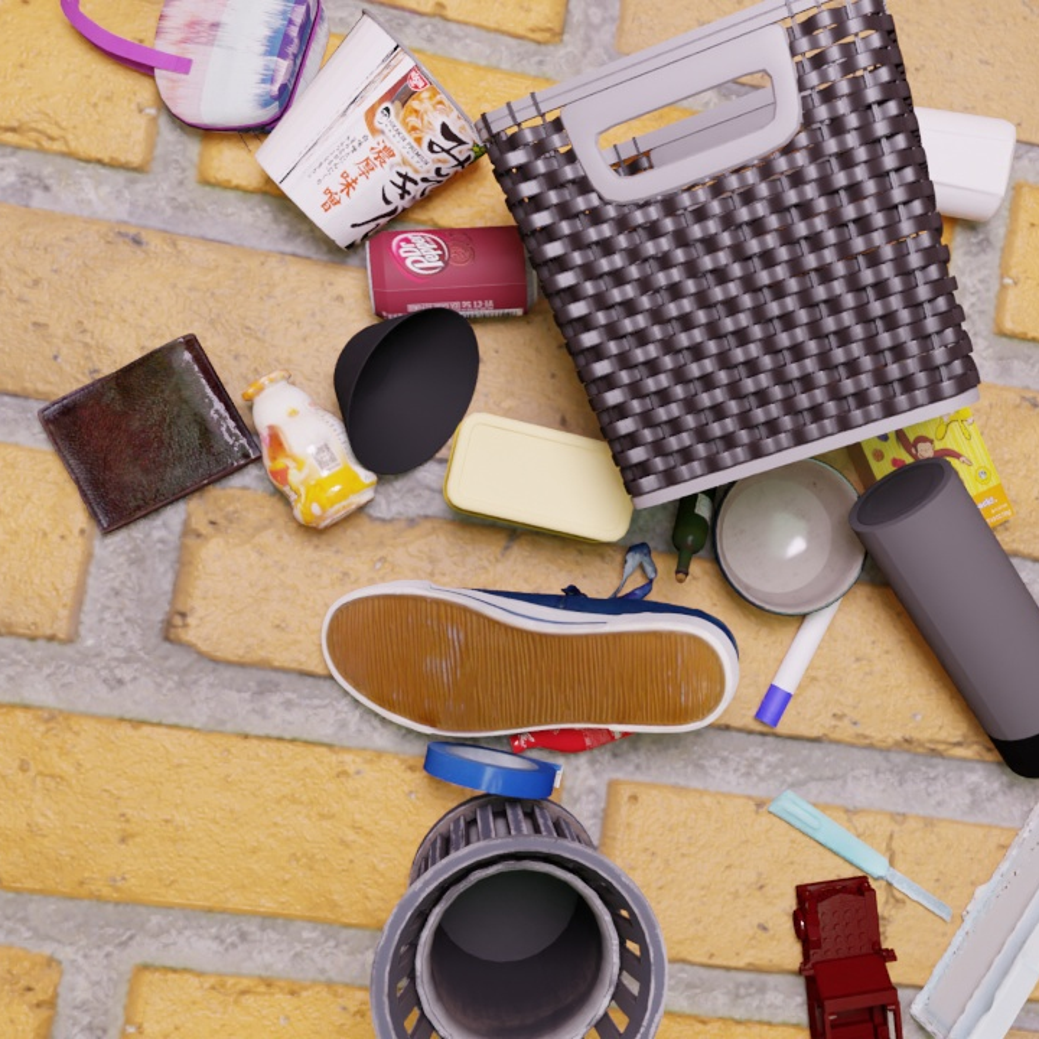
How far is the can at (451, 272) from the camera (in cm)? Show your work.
Edges: (368, 277), (532, 270)
True span across the view ≈ 11.6 cm
Span in pixels = √((532 − 368)² + (277 − 270)²) = 164 px
Focal length ≈ 1320 px
Depth = focal length × true span ÷ span in pixels = 1320 × 11.6 ÷ 164 = 93.4 cm
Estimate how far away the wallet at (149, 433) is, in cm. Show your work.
Edges: (69, 474), (228, 393)
True span across the view ≈ 12.3 cm
Span in pixels = √((228 − 69)² + (474 − 393)²) = 178 px
Depth = focal length × true span ÷ span in pixels = 1320 × 12.3 ÷ 178 = 91.2 cm
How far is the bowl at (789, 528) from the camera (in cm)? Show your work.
Edges: (797, 461), (797, 616)
True span across the view ≈ 11.4 cm
Span in pixels = 616 − 461 = 155 px
Depth = focal length × true span ÷ span in pixels = 1320 × 11.4 ÷ 155 = 97.1 cm
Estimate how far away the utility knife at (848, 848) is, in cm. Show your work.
Edges: (775, 797), (951, 915)
True span across the view ≈ 16.1 cm
Span in pixels = √((951 − 775)² + (915 − 797)²) = 212 px
Depth = focal length × true span ÷ span in pixels = 1320 × 16.1 ÷ 212 = 100.2 cm
